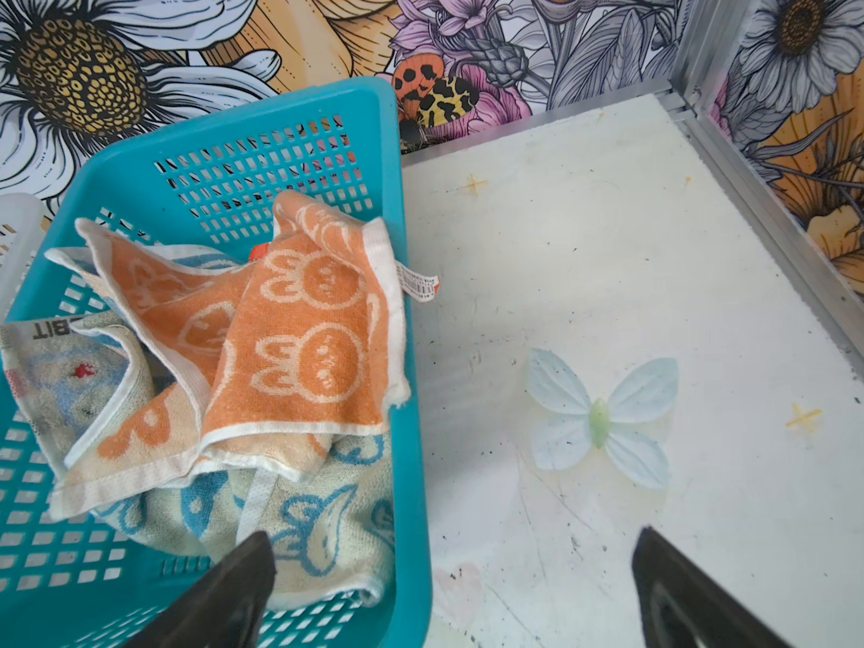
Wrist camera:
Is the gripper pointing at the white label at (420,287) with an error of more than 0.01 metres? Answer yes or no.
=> Yes
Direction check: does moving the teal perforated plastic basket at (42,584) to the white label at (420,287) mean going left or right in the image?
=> right
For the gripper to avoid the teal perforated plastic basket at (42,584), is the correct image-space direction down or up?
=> up
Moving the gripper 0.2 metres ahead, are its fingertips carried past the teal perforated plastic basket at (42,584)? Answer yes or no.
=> Yes
